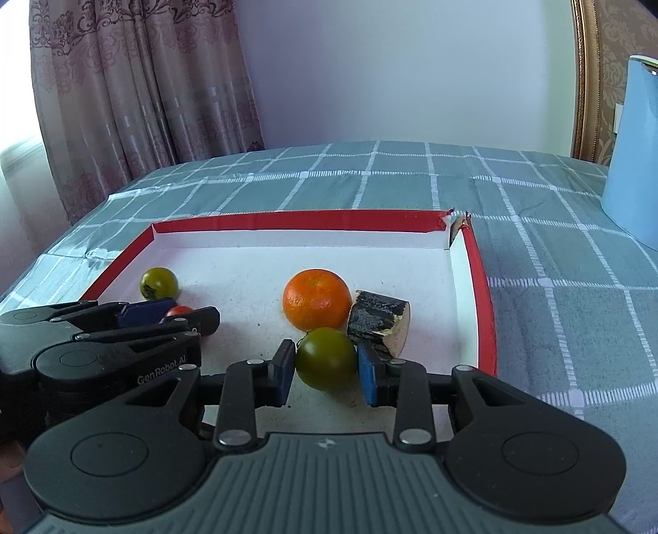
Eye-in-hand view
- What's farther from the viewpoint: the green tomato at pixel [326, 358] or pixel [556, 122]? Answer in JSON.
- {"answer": "pixel [556, 122]"}
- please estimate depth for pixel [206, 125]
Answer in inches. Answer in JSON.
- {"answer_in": 42.1}
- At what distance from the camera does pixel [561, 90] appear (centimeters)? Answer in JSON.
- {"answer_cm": 58.2}
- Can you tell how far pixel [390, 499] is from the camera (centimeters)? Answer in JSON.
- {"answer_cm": 4.1}
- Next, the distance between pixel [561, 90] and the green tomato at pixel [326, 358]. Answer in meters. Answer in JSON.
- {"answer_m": 1.009}
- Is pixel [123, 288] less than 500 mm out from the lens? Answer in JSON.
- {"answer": true}
